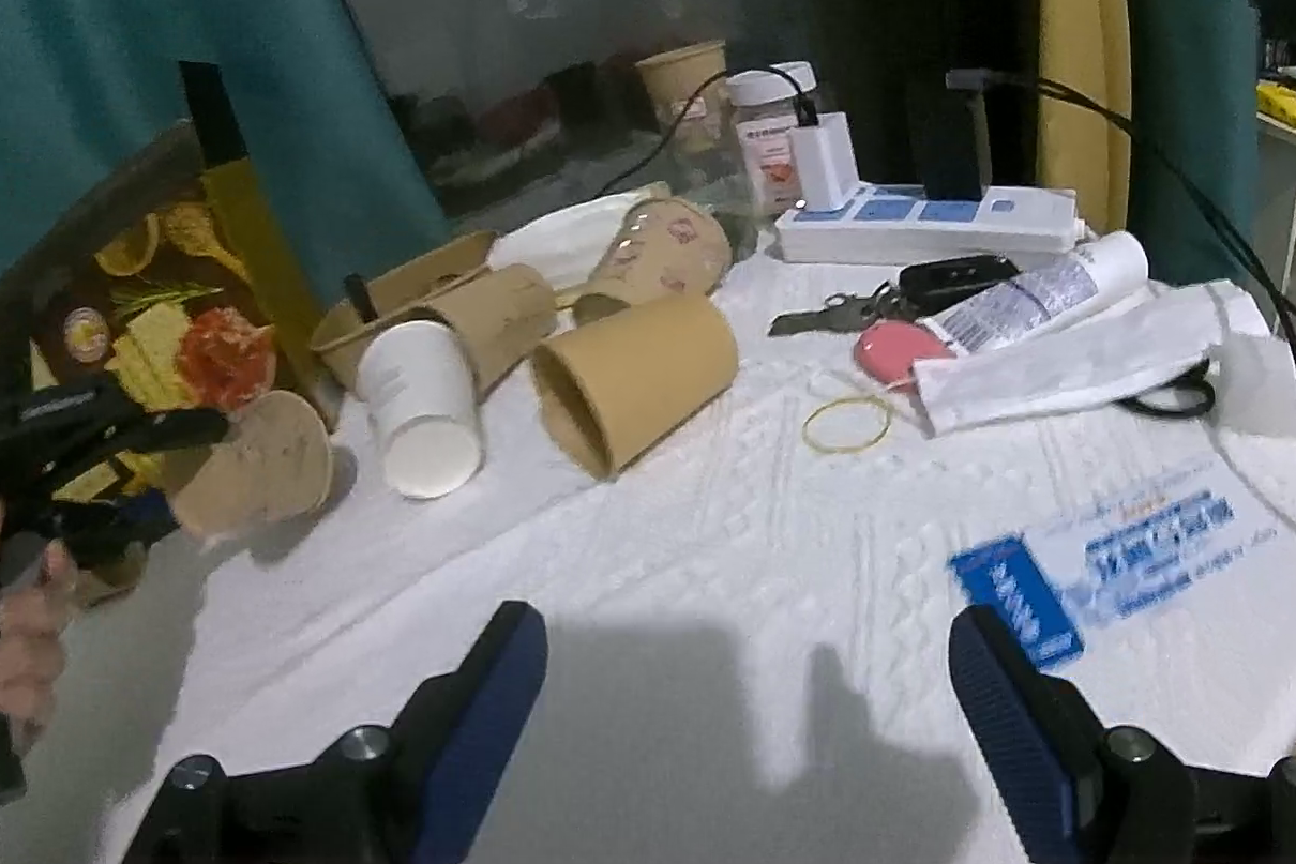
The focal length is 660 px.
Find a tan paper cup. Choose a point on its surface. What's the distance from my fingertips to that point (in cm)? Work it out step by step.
Where the fingertips would meet: at (749, 614), depth ~ 12.9 cm
Tan paper cup: at (623, 381), depth ~ 27.2 cm
Forward = object depth - fingertip depth = 27.2 - 12.9 = 14.3 cm
Right of the fingertips ~ -5.2 cm
Down from the fingertips ~ -5.8 cm
Distance = sqrt(forward**2 + right**2 + down**2) = sqrt(14.3**2 + (-5.2)**2 + (-5.8)**2) = 16.3 cm
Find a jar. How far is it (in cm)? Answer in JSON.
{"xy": [766, 120], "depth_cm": 44.6}
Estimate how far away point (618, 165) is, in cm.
97.8
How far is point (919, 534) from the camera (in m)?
0.235
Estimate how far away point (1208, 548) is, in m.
0.191
